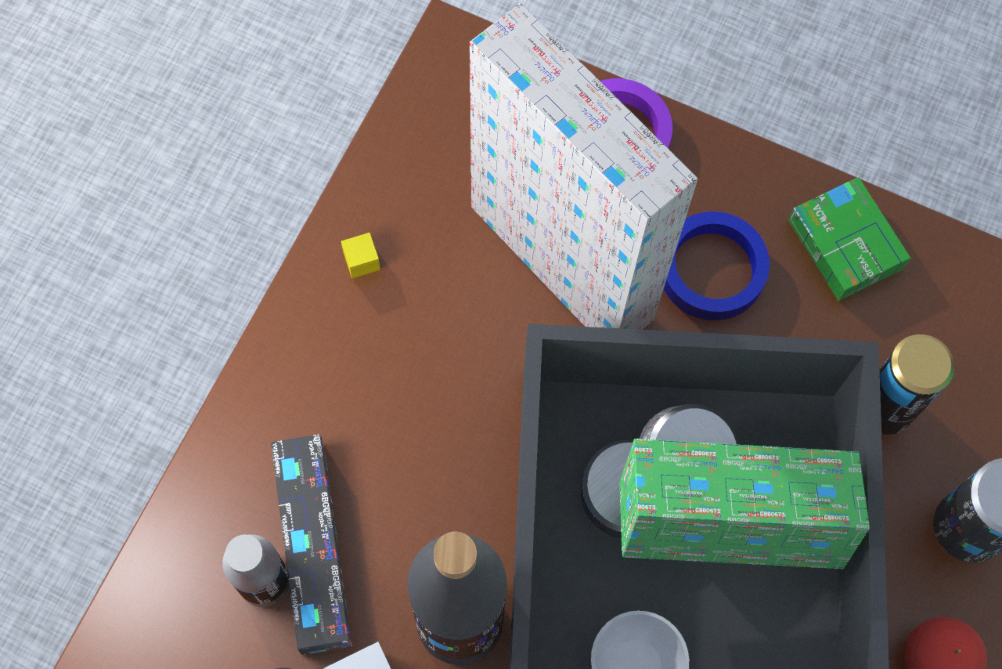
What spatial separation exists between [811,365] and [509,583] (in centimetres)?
32.7

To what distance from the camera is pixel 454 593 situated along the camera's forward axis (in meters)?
1.131

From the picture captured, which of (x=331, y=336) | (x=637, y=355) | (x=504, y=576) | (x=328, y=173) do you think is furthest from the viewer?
(x=328, y=173)

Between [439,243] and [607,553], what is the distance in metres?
0.335

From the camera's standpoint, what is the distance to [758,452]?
126.4 cm

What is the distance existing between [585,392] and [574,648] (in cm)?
23.4

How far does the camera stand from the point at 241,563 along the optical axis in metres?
1.248

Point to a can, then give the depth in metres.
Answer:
[912,380], 1.297 metres

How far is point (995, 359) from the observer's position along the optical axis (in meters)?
1.446

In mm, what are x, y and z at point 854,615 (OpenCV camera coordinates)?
(297, 236, 1302)

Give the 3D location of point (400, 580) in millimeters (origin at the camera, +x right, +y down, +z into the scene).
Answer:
(-89, 217, 1370)

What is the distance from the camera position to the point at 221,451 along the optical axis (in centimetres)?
140.6

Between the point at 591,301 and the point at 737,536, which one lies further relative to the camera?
the point at 591,301

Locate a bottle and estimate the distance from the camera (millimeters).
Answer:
(255, 570), 1258 millimeters

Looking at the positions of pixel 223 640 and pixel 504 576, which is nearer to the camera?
pixel 504 576

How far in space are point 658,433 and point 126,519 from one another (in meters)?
1.071

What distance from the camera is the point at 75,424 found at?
7.215 ft

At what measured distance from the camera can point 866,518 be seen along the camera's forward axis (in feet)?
4.063

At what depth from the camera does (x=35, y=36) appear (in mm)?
2404
